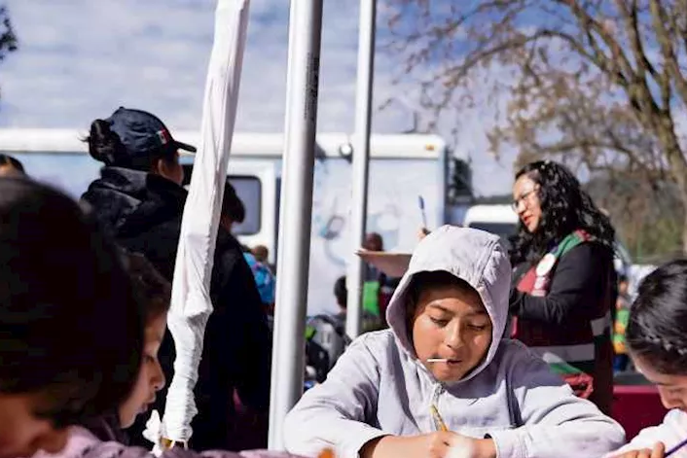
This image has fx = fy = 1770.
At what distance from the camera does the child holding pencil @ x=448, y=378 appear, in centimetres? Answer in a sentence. The camera is separated from the child holding pencil @ x=448, y=378 by 297 cm.
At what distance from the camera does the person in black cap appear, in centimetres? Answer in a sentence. The camera is separated from the person in black cap by 351 cm.
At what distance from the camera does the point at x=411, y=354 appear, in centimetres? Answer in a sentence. The camera is separated from the point at x=411, y=354 by 302 cm.
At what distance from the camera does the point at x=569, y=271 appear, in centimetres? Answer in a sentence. The camera is separated from the point at x=569, y=271 by 389 cm.
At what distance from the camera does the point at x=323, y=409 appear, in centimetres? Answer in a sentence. The camera is separated from the point at x=323, y=409 by 288 cm.
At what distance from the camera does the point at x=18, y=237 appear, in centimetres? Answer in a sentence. The camera is separated from the point at x=18, y=237 by 172 cm.
